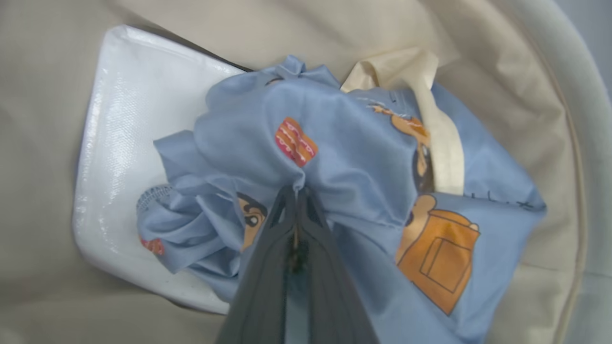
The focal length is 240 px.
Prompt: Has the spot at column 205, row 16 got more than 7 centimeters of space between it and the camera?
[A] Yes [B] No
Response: A

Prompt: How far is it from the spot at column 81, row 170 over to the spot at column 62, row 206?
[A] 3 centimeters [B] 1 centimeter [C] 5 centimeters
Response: A

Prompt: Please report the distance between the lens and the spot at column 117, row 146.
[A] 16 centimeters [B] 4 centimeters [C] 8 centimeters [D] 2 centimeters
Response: A

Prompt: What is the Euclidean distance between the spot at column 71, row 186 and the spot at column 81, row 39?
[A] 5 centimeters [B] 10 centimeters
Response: B

